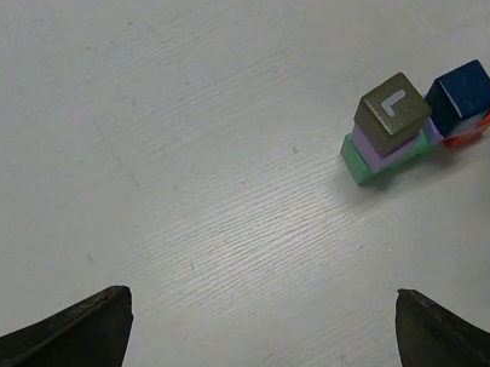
Question: If only the left half of the picture were kept, would the grey cube located at [392, 113] be cropped out?
Answer: Yes

Question: Bucketing x into two bins where bin 0 is the left half, which does the grey cube located at [392, 113] fall in, column 1 or column 0?
Answer: Column 1

